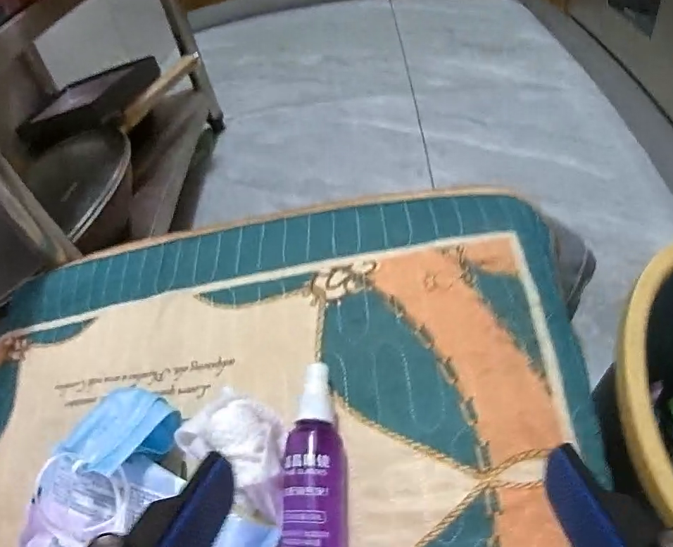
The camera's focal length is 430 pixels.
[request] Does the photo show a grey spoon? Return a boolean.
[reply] False
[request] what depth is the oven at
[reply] No oven in this image.
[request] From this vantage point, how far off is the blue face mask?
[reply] 22.3cm.
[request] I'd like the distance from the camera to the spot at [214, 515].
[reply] 9.0cm.
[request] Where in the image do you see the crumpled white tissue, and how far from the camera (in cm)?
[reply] [243, 437], 21.3cm
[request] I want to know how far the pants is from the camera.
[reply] No pants visible.
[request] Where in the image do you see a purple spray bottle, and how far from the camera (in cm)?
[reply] [313, 472], 20.5cm
